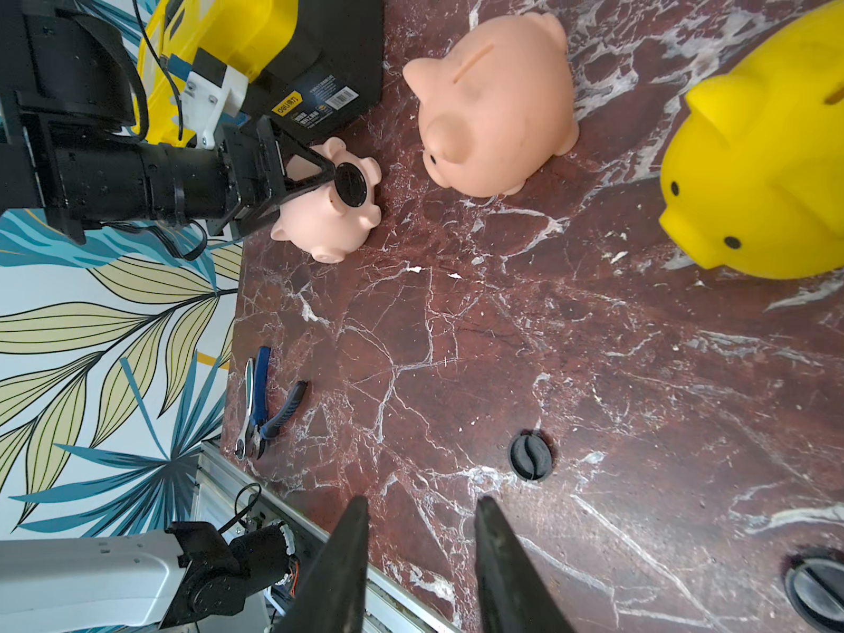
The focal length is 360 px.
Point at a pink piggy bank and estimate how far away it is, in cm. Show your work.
Position in the image: (496, 93)
Edges: (418, 126), (572, 89)
Size in pixels = sqrt((572 - 418)^2 + (126 - 89)^2) = 158 px
Real size ≈ 10.9 cm
Depth = focal length * real size / size in pixels = 360 * 10.9 / 158 = 24.8 cm
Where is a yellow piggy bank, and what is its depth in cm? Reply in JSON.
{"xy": [798, 176], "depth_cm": 13.5}
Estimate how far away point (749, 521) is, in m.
0.208
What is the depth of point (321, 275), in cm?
49.2
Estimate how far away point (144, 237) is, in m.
0.598
